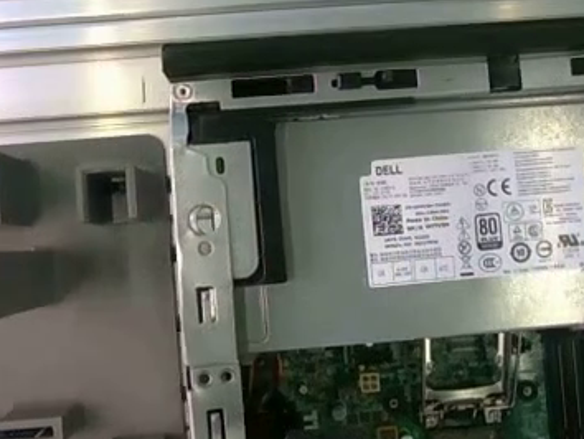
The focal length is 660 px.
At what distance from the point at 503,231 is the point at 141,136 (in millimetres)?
223

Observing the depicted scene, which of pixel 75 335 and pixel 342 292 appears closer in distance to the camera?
pixel 342 292

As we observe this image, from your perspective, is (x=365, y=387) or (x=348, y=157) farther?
(x=365, y=387)

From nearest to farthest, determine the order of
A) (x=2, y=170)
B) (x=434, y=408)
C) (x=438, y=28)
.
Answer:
(x=438, y=28) < (x=2, y=170) < (x=434, y=408)

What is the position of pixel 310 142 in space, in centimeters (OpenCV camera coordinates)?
(0.6, -2.6, 21.9)

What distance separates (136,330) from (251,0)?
0.20 meters

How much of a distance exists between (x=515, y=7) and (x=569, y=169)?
0.661 ft

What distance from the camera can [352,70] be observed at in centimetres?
21.2

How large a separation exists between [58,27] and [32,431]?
226 millimetres

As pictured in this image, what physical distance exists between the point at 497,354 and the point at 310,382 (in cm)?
10.4

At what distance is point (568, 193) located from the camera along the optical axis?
22.3 cm

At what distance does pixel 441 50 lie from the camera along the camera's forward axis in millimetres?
211

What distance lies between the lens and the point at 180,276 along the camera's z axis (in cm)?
20.4

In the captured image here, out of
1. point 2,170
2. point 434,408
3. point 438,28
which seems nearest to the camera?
point 438,28

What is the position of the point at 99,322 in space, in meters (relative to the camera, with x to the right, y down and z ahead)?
(-0.108, 0.058, 0.365)

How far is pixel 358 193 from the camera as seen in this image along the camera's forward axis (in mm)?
220

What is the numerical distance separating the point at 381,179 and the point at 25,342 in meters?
0.24

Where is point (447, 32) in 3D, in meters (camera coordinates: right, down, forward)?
(0.050, -0.060, 0.210)

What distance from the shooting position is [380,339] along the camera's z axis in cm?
22.0

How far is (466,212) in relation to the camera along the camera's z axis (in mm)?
222

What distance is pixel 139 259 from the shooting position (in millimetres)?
367

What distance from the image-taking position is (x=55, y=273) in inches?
14.25
